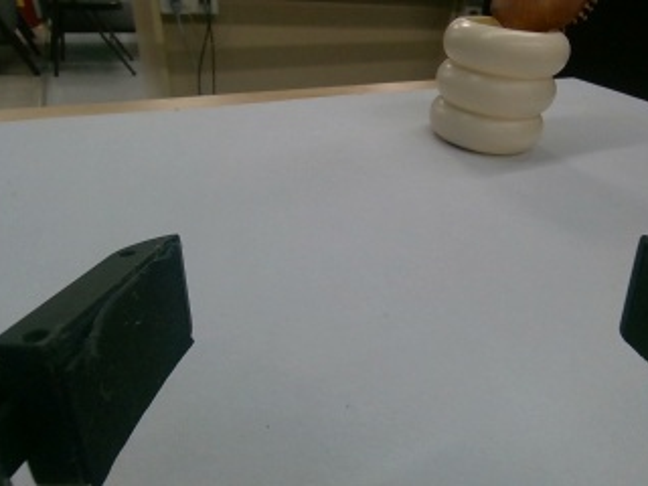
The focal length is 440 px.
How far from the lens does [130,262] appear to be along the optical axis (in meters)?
0.08

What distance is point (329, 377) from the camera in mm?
177

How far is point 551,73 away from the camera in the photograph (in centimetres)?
33.4

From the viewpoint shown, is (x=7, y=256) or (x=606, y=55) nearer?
(x=7, y=256)

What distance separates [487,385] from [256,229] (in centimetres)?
15.2

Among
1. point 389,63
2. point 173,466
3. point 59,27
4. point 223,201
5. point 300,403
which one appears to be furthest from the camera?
point 59,27

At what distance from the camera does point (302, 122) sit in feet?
1.36

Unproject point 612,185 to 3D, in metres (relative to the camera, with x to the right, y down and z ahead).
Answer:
(0.237, -0.047, 0.341)

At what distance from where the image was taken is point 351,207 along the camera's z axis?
29.0cm

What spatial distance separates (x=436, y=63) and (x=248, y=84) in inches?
30.73

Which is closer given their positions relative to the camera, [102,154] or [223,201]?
[223,201]

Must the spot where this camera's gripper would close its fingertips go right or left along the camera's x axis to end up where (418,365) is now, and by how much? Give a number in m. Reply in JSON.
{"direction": "right", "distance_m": 0.021}

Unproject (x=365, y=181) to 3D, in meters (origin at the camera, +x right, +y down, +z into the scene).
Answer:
(0.031, -0.045, 0.322)

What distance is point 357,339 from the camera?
7.65 inches

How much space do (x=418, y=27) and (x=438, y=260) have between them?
5.548ft

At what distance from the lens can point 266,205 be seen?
0.29 metres

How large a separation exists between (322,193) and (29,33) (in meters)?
3.71

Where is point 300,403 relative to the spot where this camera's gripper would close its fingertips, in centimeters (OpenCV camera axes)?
(-2.7, 5.9, 5.7)

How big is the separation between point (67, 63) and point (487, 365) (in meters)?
3.62

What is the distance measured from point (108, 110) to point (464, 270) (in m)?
0.38

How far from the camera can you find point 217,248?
0.804 ft

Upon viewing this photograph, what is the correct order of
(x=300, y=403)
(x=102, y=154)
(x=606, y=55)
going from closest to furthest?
(x=300, y=403) < (x=102, y=154) < (x=606, y=55)

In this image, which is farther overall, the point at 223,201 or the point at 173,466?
the point at 223,201

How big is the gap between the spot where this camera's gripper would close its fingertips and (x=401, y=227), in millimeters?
165

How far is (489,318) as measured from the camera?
0.681 feet

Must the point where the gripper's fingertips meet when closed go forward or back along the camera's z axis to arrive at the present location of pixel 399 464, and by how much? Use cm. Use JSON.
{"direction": "forward", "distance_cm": 3.7}

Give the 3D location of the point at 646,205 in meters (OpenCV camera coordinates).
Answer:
(0.247, -0.029, 0.315)
